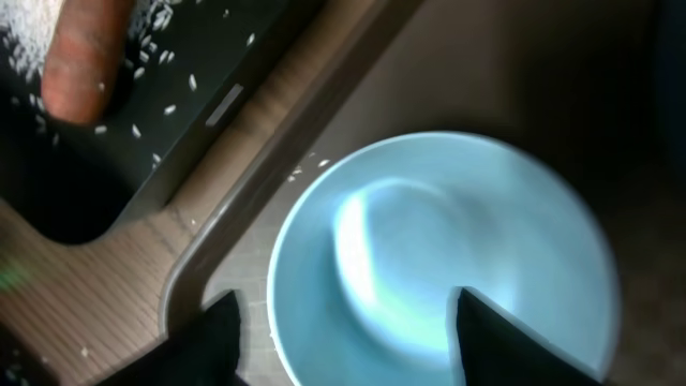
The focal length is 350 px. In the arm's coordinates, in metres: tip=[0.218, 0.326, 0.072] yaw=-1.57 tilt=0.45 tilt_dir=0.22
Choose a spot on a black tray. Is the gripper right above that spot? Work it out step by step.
Black tray: pixel (84, 183)
Where the gripper would land: (357, 264)
Gap right in the image ≈ -0.149 m
Gap up in the image ≈ 0.039 m
Image right, in the arm's axes = (cos(yaw), sin(yaw)) = (cos(-1.57), sin(-1.57)) = (0.001, -1.000)
Image up, in the arm's axes = (-sin(yaw), cos(yaw)) = (1.000, 0.001)
Move = gap right · image right + gap up · image up = -0.149 · (0.001, -1.000) + 0.039 · (1.000, 0.001) = (0.039, 0.149) m
Goal = tip + move = (0.218, 0.326) + (0.039, 0.149) = (0.257, 0.475) m
Distance to move = √(0.039² + 0.149²) = 0.154 m
Lined up (within 0.02 m)? 0.154 ≥ 0.02, so no
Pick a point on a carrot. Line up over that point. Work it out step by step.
Carrot: pixel (87, 47)
Where the gripper would land: (357, 264)
Gap right in the image ≈ -0.124 m
Gap up in the image ≈ 0.101 m
Image right, in the arm's axes = (cos(yaw), sin(yaw)) = (cos(-1.57), sin(-1.57)) = (0.001, -1.000)
Image up, in the arm's axes = (-sin(yaw), cos(yaw)) = (1.000, 0.001)
Move = gap right · image right + gap up · image up = -0.124 · (0.001, -1.000) + 0.101 · (1.000, 0.001) = (0.101, 0.124) m
Goal = tip + move = (0.218, 0.326) + (0.101, 0.124) = (0.319, 0.450) m
Distance to move = √(0.101² + 0.124²) = 0.160 m
Lined up before the move (within 0.02 m)? 0.160 ≥ 0.02, so no
